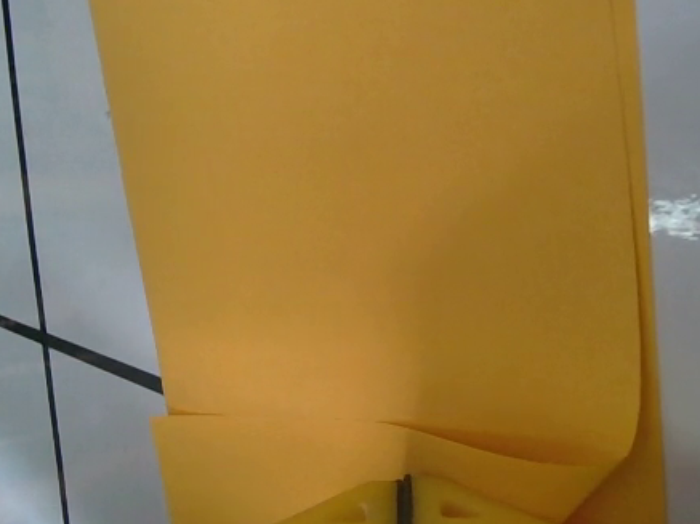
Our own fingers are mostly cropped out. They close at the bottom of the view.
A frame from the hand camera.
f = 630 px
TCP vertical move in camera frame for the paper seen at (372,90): Up
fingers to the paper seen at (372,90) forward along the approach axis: 0.022 m
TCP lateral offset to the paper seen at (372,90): 0.005 m to the left
